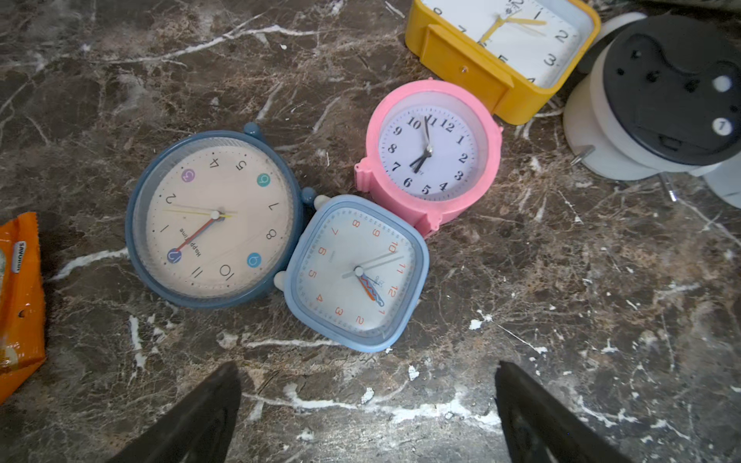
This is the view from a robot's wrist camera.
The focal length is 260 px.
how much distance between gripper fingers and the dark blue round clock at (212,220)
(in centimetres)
16
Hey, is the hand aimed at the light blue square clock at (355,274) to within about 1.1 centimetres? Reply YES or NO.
NO.
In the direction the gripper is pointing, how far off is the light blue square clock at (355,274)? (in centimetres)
9
